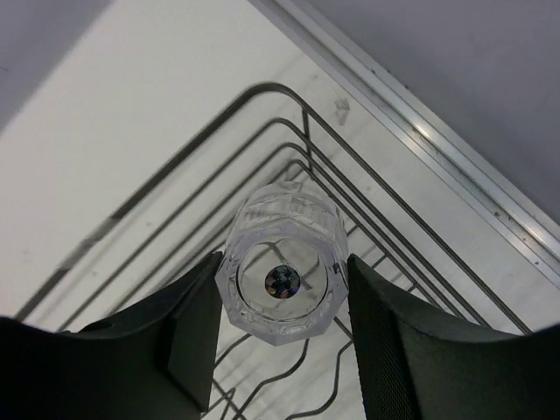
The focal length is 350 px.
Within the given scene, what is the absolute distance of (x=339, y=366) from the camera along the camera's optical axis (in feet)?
0.900

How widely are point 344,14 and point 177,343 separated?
0.295 m

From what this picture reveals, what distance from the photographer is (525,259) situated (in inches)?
10.04

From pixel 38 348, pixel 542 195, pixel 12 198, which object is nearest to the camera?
pixel 38 348

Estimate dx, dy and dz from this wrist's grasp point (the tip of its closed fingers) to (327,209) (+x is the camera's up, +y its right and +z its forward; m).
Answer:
(0.021, 0.019, 0.003)

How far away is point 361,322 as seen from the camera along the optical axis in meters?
0.113

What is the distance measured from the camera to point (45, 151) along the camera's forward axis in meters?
0.340

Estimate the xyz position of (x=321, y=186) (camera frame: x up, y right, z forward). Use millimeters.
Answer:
(23, 28, 282)

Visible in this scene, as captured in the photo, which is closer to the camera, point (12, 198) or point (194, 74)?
point (194, 74)

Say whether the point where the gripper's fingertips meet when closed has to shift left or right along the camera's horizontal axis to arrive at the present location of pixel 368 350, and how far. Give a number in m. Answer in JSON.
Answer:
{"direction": "right", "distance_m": 0.026}

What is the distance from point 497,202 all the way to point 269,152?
18.4 cm

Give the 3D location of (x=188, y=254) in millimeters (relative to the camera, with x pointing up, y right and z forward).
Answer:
(-34, -87, 303)

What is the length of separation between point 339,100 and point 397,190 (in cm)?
8.8

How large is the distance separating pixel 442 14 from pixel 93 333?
28.6cm

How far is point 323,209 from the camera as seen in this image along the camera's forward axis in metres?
0.146

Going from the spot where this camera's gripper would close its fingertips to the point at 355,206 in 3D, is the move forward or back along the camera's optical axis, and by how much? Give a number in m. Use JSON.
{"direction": "forward", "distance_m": 0.126}

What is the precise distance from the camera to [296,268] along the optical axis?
0.127 metres

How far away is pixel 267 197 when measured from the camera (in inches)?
5.83

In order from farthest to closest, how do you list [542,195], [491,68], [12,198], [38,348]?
[12,198] → [542,195] → [491,68] → [38,348]

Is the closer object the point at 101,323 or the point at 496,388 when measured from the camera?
the point at 496,388

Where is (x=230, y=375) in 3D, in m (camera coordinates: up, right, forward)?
(-0.136, -0.048, 0.291)

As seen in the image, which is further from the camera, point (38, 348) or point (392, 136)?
point (392, 136)

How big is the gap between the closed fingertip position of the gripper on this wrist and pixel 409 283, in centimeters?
15.5

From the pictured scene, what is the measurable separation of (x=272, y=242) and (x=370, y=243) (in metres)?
0.165

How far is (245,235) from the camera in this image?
122 mm

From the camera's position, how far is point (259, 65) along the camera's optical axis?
0.300 meters

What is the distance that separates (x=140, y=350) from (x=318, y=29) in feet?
0.982
